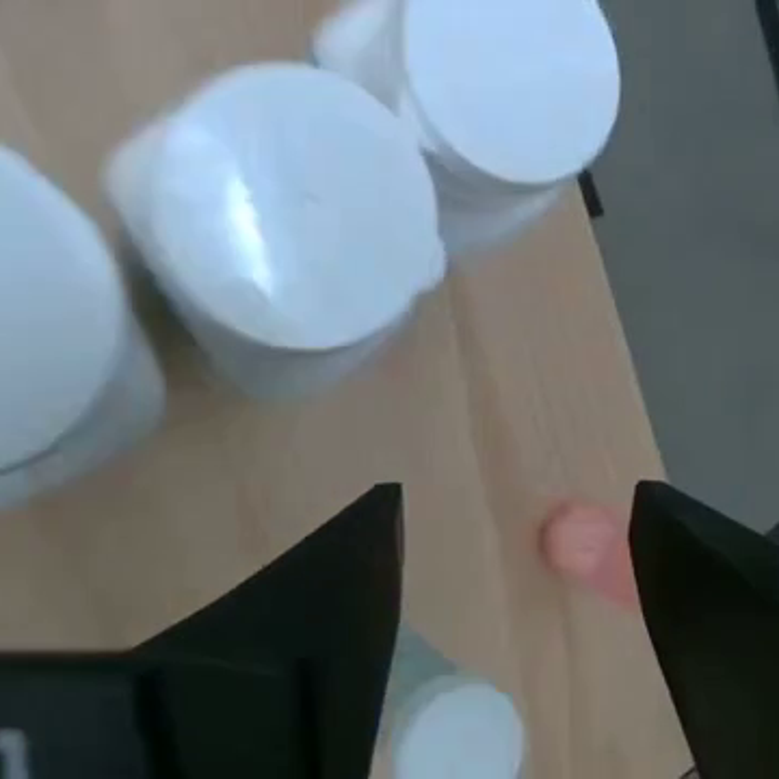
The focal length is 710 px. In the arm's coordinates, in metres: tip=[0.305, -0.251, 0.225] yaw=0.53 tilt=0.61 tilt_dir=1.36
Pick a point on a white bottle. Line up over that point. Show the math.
White bottle: pixel (267, 185)
Where the gripper would land: (354, 487)
Error right in the picture ≈ -0.039 m
Error up in the picture ≈ 0.046 m
Picture right, in the arm's axes = (cos(yaw), sin(yaw)) = (cos(0.53), sin(0.53)) = (0.863, 0.506)
Picture up, in the arm's axes = (-sin(yaw), cos(yaw)) = (-0.506, 0.863)
Move = error right · picture right + error up · picture up = -0.039 · (0.863, 0.506) + 0.046 · (-0.506, 0.863) = (-0.057, 0.020) m
Goal = tip + move = (0.305, -0.251) + (-0.057, 0.020) = (0.248, -0.231) m
Distance to move = √((-0.057)² + 0.020²) = 0.060 m
Already lined up (within 0.02 m)? 0.060 ≥ 0.02, so no
